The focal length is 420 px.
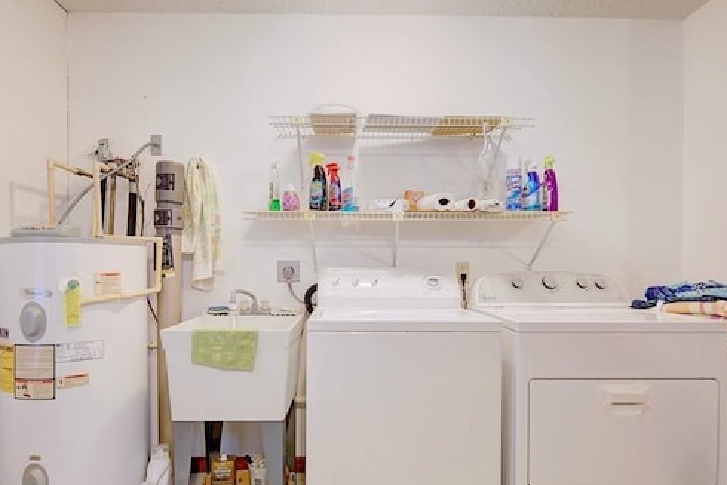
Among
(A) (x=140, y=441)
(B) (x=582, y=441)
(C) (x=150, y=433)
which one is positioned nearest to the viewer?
(B) (x=582, y=441)

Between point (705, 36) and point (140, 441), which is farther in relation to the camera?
point (705, 36)

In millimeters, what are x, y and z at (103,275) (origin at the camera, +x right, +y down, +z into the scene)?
(-912, 116, 1429)

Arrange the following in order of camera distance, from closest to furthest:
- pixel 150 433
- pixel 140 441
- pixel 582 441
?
pixel 582 441 < pixel 140 441 < pixel 150 433

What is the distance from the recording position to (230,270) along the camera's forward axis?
6.61 feet

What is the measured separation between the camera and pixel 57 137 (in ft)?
6.29

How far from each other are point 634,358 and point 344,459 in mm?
950

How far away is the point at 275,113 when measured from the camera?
2055 mm

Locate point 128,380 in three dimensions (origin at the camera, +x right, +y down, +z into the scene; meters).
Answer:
(-0.88, 0.51, 1.50)

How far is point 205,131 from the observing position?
6.69 feet

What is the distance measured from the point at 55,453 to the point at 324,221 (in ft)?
4.47

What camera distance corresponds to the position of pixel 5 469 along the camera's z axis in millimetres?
1349

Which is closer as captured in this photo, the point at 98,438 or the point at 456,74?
the point at 98,438

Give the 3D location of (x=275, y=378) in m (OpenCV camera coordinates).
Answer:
(-0.31, 0.49, 1.45)

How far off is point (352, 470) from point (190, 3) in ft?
6.90

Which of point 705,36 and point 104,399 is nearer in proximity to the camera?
point 104,399

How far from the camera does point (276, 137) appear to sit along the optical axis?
2.05 meters

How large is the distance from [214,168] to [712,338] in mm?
2044

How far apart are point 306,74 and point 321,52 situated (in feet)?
0.42

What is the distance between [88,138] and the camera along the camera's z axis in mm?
2005

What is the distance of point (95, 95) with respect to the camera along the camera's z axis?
2013 millimetres

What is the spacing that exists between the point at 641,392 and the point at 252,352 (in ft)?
4.10

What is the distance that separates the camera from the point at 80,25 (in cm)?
203
